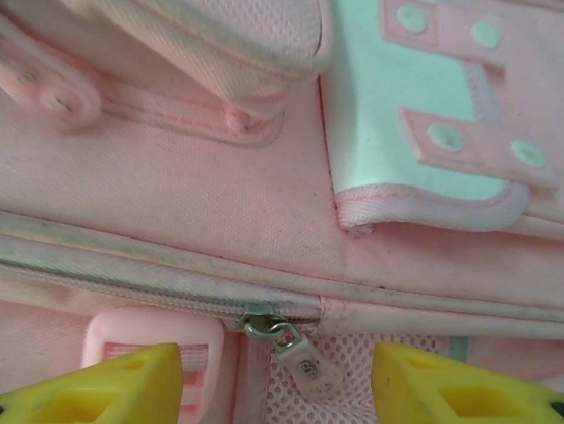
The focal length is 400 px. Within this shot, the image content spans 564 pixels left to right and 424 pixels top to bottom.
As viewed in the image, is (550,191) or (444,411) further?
(550,191)

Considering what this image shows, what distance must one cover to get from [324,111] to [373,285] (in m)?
0.062

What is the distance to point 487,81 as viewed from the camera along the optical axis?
17.2cm

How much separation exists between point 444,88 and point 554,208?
0.206 ft

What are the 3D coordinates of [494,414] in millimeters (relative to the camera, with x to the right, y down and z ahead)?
(38, 36, 71)

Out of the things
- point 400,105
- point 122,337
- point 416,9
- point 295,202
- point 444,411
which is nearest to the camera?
point 444,411

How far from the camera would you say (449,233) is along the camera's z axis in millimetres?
141

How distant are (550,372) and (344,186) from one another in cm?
10.5

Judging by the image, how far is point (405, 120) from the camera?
139 mm

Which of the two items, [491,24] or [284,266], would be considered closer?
[284,266]

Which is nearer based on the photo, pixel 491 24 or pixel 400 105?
pixel 400 105

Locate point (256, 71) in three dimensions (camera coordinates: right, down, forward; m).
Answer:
(-0.006, -0.034, 0.099)

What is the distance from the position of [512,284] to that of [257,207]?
3.84 inches

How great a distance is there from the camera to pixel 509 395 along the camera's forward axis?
0.068 meters

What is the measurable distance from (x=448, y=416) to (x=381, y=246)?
7.0 cm

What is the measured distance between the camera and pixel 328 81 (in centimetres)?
14.4

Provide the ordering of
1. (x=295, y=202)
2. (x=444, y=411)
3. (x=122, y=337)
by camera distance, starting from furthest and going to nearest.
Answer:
(x=295, y=202), (x=122, y=337), (x=444, y=411)

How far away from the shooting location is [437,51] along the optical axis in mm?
169

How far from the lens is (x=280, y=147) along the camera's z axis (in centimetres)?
12.7

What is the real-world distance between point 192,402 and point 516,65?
0.626 feet

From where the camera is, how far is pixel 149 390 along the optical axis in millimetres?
71

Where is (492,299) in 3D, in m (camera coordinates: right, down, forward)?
(0.073, 0.030, 0.138)

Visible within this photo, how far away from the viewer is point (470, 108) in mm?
156
